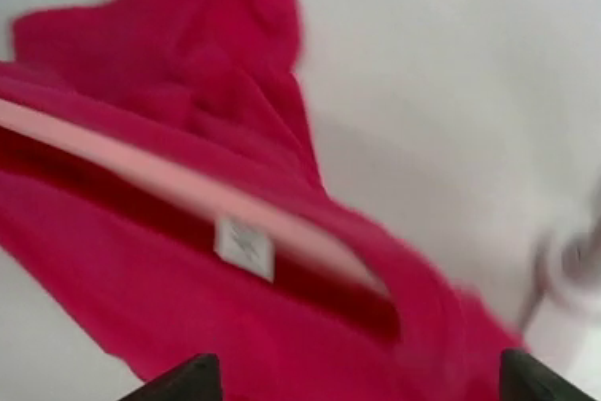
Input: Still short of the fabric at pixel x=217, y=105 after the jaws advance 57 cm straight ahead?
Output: No
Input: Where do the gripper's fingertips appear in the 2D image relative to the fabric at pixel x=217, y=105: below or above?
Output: Below
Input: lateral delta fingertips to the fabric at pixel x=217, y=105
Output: Left 9.1 cm
